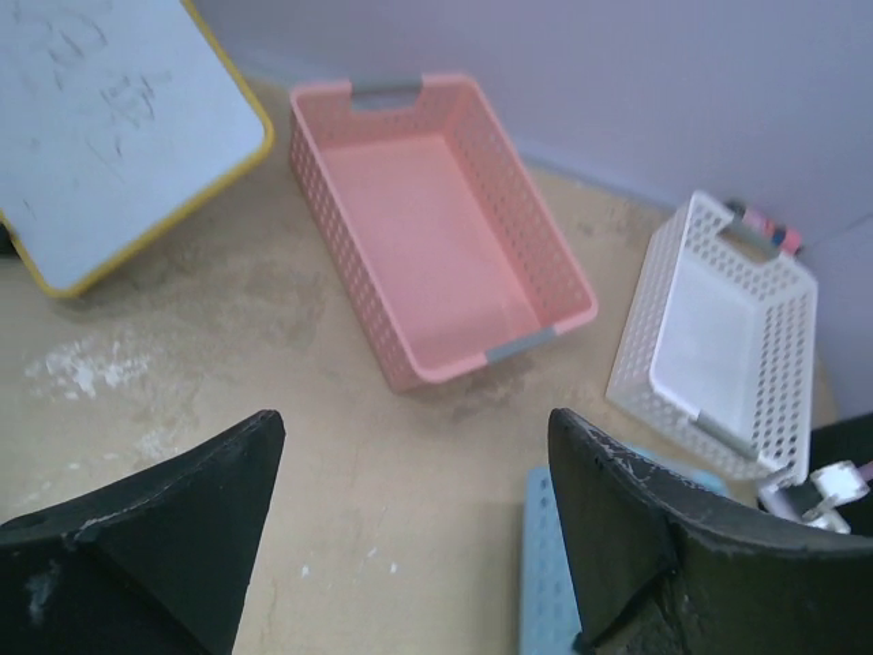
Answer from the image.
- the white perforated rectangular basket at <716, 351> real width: 22.3 cm
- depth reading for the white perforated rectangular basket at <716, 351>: 67.6 cm
